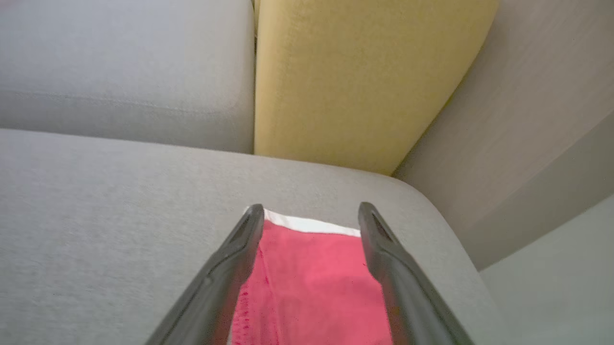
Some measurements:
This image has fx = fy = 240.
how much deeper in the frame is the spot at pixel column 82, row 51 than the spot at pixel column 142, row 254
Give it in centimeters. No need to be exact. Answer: 21 cm
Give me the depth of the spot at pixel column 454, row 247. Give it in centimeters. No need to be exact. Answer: 32 cm
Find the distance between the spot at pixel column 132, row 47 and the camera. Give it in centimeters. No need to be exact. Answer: 44 cm
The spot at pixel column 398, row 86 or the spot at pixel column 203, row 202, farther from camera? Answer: the spot at pixel column 398, row 86
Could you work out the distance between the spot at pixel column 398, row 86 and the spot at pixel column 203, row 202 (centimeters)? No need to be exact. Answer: 31 cm
